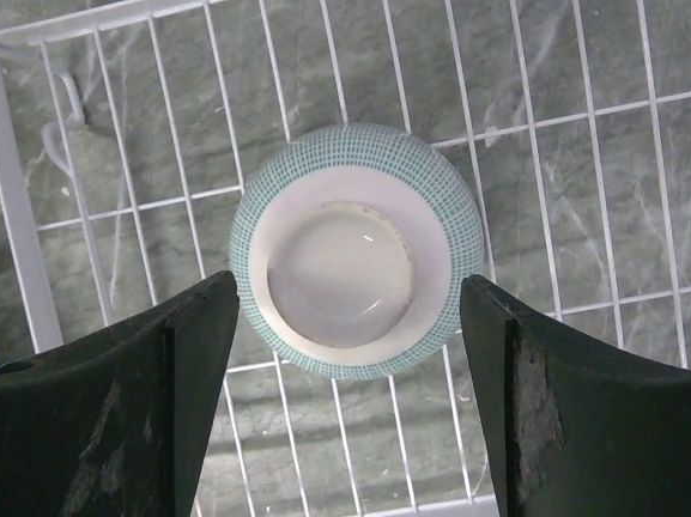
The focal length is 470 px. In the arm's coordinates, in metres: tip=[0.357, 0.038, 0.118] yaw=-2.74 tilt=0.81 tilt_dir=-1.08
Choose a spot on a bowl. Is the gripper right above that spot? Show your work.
Bowl: pixel (355, 241)
Where the gripper would land: (359, 274)
Gap right in the image: about -0.002 m
Gap up in the image: about 0.012 m
Image right, in the arm's axes = (cos(yaw), sin(yaw)) = (cos(-2.74), sin(-2.74)) = (-0.920, -0.391)
Image up, in the arm's axes = (-sin(yaw), cos(yaw)) = (0.391, -0.920)
Move = gap right * image right + gap up * image up = -0.002 * (-0.920, -0.391) + 0.012 * (0.391, -0.920) = (0.007, -0.010) m
Target = tip + move = (0.357, 0.038) + (0.007, -0.010) = (0.364, 0.028) m
Distance to move = sqrt(0.007^2 + (-0.010)^2) = 0.012 m
Lined up (within 0.02 m)? 0.012 < 0.02, so yes
